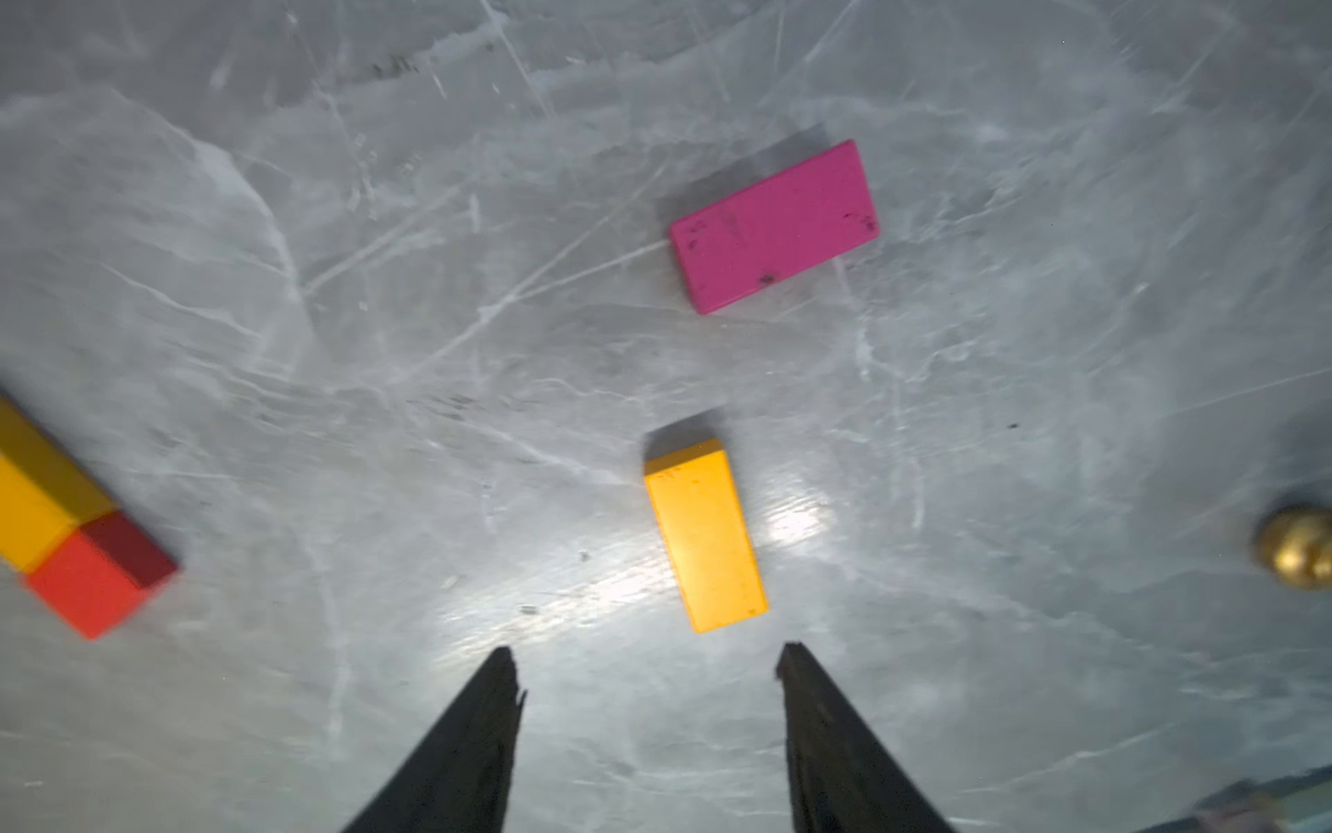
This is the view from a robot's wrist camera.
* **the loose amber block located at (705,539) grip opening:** 2.9 centimetres
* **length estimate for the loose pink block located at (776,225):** 6.2 centimetres
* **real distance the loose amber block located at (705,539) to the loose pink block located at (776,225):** 9.9 centimetres
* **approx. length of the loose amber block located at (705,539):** 6.2 centimetres
